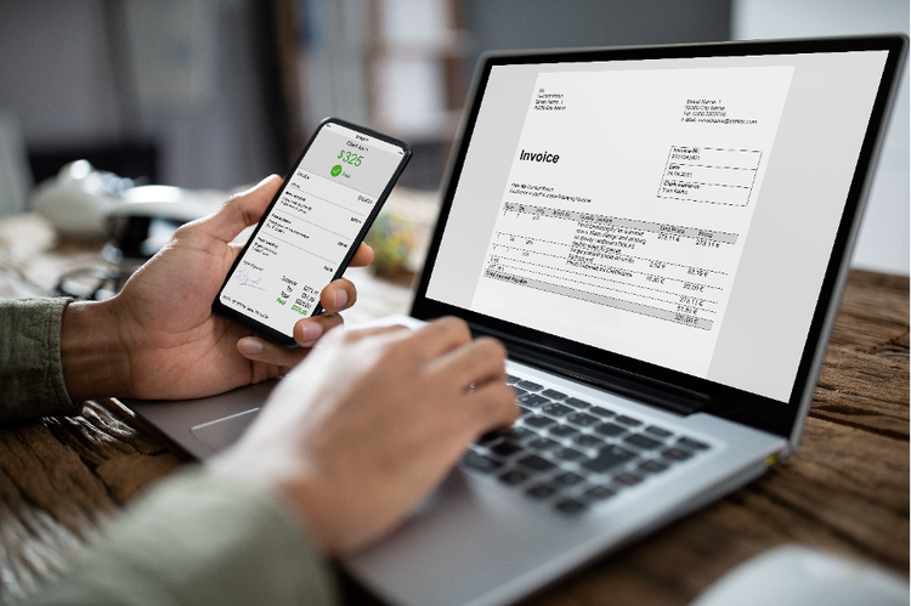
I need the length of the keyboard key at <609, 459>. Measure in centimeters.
2.6

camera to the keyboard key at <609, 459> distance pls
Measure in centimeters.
50.6

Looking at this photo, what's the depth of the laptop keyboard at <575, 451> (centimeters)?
51.6

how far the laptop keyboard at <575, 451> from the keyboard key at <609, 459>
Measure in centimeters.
2.0

